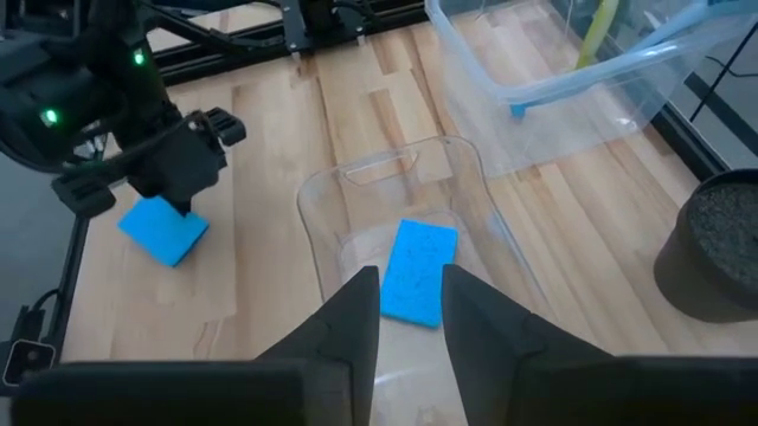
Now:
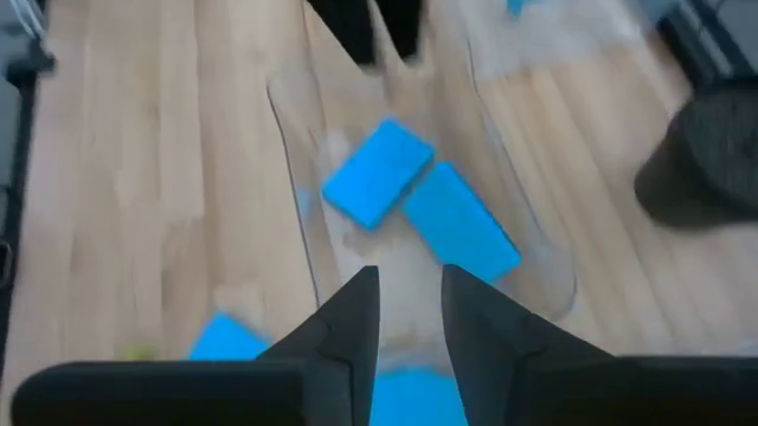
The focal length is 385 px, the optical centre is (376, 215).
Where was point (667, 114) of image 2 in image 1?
[677, 206]
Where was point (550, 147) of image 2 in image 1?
[564, 239]
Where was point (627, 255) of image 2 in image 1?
[656, 347]
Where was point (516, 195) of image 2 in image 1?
[536, 288]
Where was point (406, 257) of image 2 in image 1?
[432, 353]
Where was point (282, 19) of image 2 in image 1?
[310, 130]
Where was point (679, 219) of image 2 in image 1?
[704, 310]
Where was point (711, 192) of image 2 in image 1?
[729, 286]
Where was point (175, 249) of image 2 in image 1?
[208, 347]
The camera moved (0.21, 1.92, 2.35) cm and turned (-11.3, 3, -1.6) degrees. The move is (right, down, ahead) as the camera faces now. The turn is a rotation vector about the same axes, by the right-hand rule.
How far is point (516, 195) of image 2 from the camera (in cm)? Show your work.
Match in image 1: (536, 288)
Lens distortion: small
Corrected for the turn = (536, 288) rotated by (11.3, -3, 1.6) degrees = (509, 215)
Shift in y = 215 - 195 = 20 px
Pixels from centre = 215 - 215 = 0 px
Depth = (focal length * move down - pixels from centre * move ahead) / shift = (385 * 1.92 - 0 * 2.35) / 20 = (739.2 - 0) / 20 = 739.2 / 20 = 37.0 cm
